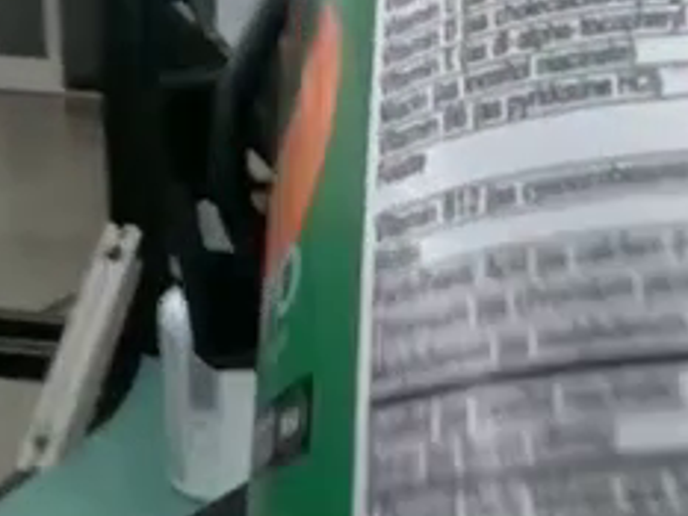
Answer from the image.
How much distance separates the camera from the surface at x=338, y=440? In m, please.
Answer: 0.064 metres
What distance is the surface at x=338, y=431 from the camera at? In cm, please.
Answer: 6.4 centimetres
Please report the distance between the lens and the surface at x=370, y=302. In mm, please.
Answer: 67 millimetres
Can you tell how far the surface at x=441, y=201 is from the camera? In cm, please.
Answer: 6.7 centimetres
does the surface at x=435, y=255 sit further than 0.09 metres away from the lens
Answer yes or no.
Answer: no
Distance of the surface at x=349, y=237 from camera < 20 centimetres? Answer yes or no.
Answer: yes
